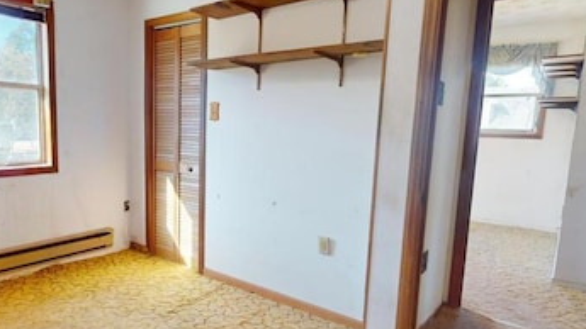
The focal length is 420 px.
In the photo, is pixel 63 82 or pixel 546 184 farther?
pixel 546 184

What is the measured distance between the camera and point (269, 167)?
2821mm

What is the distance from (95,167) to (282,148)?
65.2 inches

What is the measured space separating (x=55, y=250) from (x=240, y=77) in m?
1.97

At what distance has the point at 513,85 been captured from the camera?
18.4ft

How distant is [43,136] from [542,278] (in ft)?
13.2

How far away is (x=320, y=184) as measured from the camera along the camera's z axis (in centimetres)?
264

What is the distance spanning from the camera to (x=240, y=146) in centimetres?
293

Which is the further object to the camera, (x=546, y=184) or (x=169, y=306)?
(x=546, y=184)

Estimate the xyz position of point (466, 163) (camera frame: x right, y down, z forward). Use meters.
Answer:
(1.02, 0.00, 2.85)

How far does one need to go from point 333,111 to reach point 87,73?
1.99 metres

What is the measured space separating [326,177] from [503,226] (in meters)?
3.78

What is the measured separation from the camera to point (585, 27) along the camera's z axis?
5.21m

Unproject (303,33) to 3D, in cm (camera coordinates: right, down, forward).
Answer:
(3, -81, 265)

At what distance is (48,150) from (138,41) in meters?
1.19

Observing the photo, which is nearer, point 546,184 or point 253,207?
point 253,207

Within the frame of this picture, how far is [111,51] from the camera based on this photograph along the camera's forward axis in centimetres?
327

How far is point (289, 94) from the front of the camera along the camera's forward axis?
107 inches

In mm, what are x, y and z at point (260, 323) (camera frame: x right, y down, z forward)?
(-213, 956, 2479)

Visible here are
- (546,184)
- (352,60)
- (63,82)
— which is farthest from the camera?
(546,184)

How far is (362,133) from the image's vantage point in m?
2.49

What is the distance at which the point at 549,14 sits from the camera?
4966 mm

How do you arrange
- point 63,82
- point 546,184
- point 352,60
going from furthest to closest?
point 546,184
point 63,82
point 352,60
